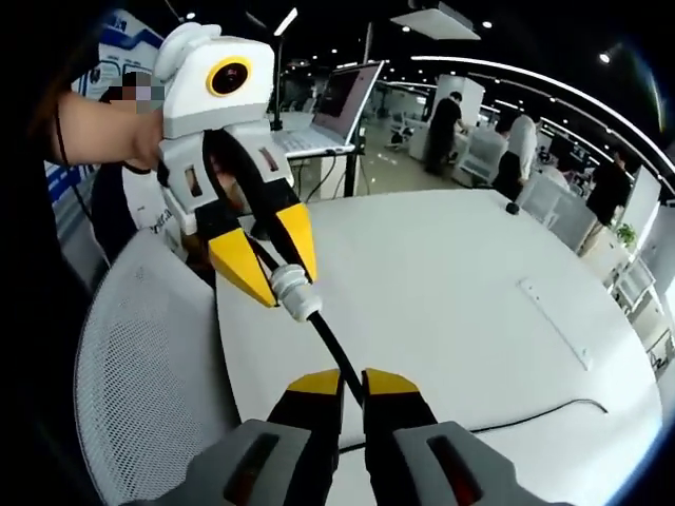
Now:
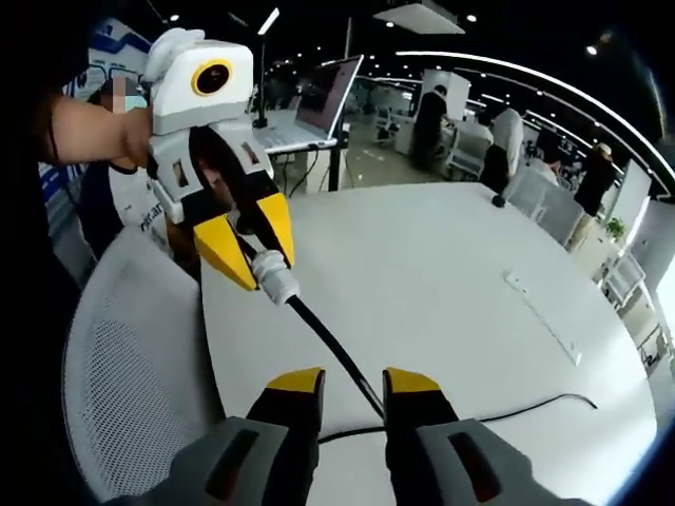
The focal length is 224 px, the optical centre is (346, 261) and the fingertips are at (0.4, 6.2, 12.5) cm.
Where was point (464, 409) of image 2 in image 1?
[477, 416]
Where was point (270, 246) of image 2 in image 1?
[290, 259]
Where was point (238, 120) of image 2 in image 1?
[256, 123]
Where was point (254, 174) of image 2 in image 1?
[273, 182]
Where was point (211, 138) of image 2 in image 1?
[227, 142]
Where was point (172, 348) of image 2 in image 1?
[186, 354]
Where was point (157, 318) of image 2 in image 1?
[171, 325]
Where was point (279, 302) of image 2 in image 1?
[300, 320]
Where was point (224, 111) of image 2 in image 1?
[240, 113]
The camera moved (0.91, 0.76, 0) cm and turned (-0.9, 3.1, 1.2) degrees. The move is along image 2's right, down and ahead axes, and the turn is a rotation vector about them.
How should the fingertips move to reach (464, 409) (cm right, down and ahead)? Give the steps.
Same point in image 1: (477, 416)
Lens distortion: too large to triangulate
Depth by eye ≈ 21.6 cm
Right of the camera ≈ 15.5 cm
Down from the camera ≈ 19.4 cm
Offset = (right, down, depth) − fingertips = (15.5, 19.4, 21.6) − (0.4, 6.2, 12.5) = (15.1, 13.2, 9.1) cm
If I closed now, would that point be between the fingertips? no
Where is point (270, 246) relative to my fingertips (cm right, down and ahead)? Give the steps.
Same point in image 1: (290, 259)
Lens distortion: too large to triangulate
Depth by eye ≈ 14.2 cm
Right of the camera ≈ -5.0 cm
Down from the camera ≈ -1.0 cm
Offset = (right, down, depth) − fingertips = (-5.0, -1.0, 14.2) − (0.4, 6.2, 12.5) = (-5.4, -7.2, 1.7) cm
If I closed now, would that point be between the fingertips? no
